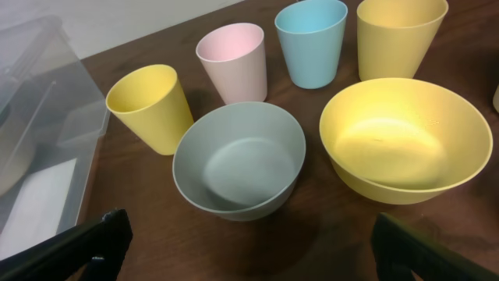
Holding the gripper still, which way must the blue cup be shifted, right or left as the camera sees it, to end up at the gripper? left
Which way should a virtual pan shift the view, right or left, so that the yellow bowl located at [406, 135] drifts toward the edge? left
